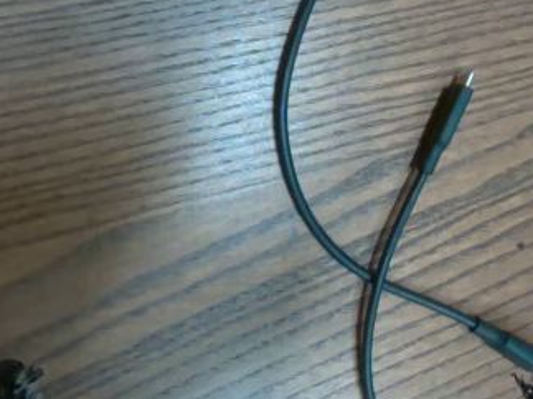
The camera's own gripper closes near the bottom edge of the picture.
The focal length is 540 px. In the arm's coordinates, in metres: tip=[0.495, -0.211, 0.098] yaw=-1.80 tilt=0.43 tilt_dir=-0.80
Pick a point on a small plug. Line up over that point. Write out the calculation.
Small plug: at (456, 96)
Spot straight below the gripper: (219, 272)
Gap right in the image ≈ 0.088 m
Gap up in the image ≈ 0.066 m
Image right, in the arm's axes = (cos(yaw), sin(yaw)) = (cos(-1.80), sin(-1.80)) = (-0.227, -0.974)
Image up, in the arm's axes = (-sin(yaw), cos(yaw)) = (0.974, -0.227)
Move = gap right · image right + gap up · image up = 0.088 · (-0.227, -0.974) + 0.066 · (0.974, -0.227) = (0.044, -0.101) m
New position = tip + move = (0.495, -0.211) + (0.044, -0.101) = (0.539, -0.312) m
Distance to move = √(0.044² + (-0.101)²) = 0.110 m
Lined up already (within 0.02 m)? 0.110 ≥ 0.02, so no
